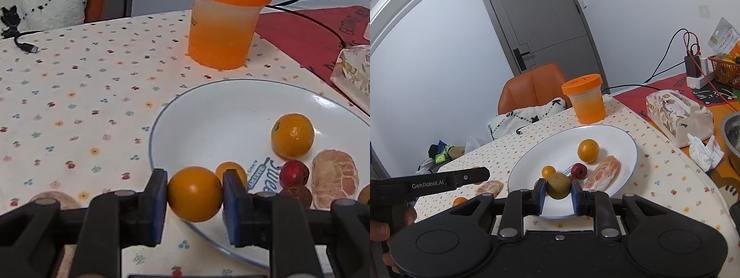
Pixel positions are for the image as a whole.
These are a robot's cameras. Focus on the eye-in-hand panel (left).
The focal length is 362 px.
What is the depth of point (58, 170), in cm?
26.8
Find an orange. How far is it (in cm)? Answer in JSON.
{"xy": [195, 194], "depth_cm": 13.8}
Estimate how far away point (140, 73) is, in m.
0.404
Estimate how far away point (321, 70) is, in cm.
48.5
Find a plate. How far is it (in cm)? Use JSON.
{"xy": [201, 108], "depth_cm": 31.7}
